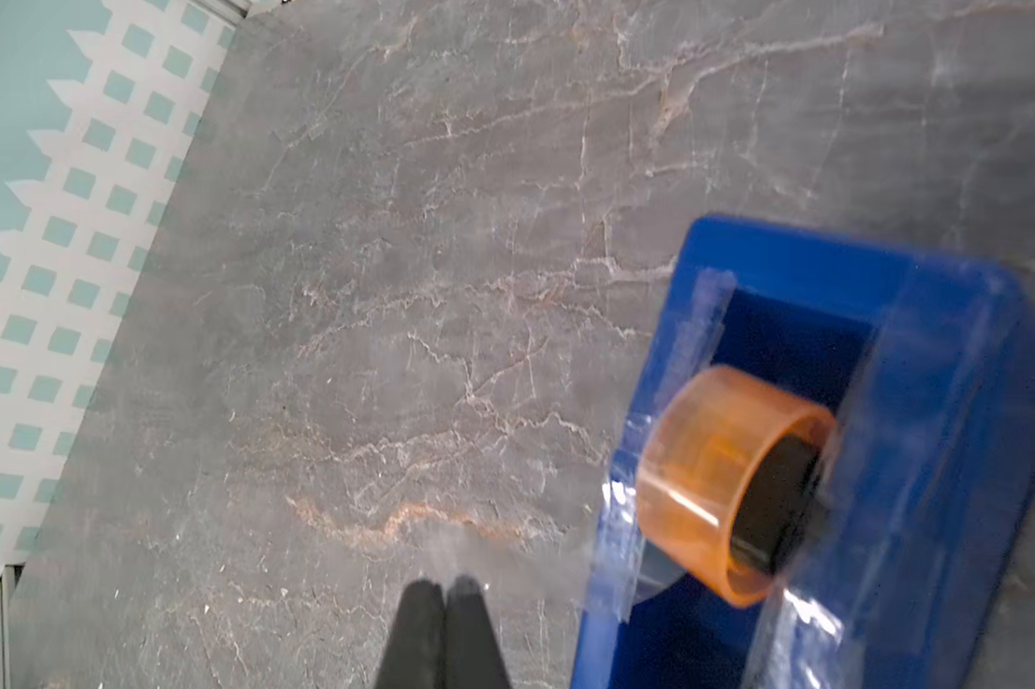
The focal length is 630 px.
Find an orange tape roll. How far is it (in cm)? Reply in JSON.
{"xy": [732, 422], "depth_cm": 12.8}
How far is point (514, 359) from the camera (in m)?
0.262
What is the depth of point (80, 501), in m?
0.651
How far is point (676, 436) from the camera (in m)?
0.134
